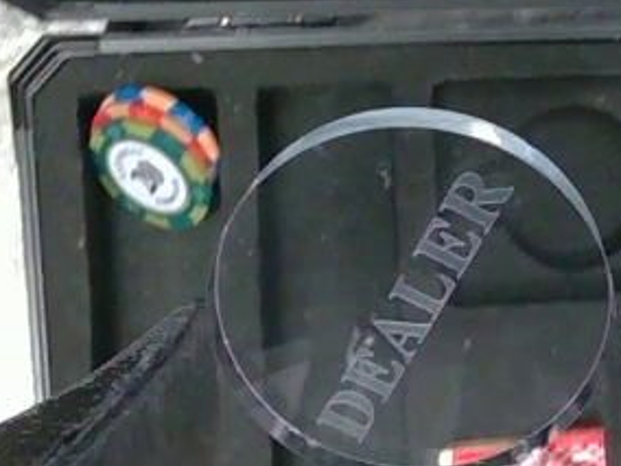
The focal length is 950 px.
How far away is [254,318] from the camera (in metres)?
0.149

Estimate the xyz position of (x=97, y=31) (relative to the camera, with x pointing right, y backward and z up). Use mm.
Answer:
(-61, -287, 59)

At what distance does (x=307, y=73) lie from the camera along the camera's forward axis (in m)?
0.283

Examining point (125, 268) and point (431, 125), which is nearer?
point (431, 125)

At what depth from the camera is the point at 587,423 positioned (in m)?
0.278

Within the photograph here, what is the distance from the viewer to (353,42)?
0.922ft

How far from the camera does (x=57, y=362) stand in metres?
0.290

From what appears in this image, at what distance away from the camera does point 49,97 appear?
11.30 inches

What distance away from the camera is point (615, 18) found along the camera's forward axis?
0.914 feet

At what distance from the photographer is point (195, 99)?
0.290 meters

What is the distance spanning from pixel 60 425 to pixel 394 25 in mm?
206

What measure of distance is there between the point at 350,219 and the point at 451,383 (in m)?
0.030

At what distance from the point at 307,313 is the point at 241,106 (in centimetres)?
14.5

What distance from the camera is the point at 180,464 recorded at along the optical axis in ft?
0.382

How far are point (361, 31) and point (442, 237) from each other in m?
0.151

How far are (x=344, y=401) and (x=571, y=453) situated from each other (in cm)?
14.8

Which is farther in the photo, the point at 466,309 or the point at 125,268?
the point at 125,268

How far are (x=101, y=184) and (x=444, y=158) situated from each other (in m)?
0.183

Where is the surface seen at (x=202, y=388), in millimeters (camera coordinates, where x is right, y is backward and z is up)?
(-14, -128, -20)

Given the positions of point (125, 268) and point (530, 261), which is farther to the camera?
point (125, 268)

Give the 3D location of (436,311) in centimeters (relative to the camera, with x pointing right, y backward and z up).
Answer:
(2.0, -14.5, -1.2)
